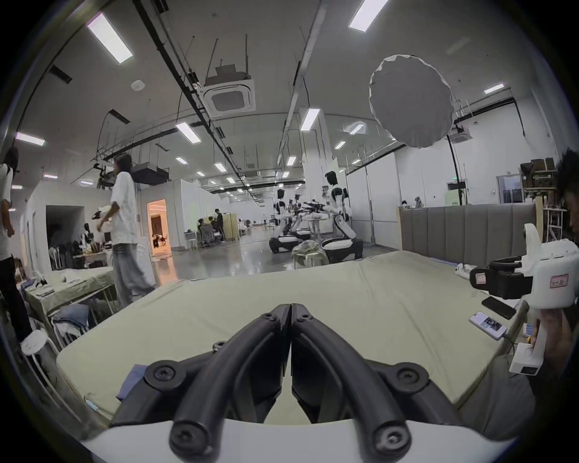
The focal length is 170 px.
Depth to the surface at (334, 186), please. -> 2.84 m
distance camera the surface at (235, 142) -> 7.55 m
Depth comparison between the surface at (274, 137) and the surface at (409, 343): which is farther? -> the surface at (274, 137)
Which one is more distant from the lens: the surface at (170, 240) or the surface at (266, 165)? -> the surface at (266, 165)
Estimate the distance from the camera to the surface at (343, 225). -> 2.87 m
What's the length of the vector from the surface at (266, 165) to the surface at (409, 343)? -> 9.60 m
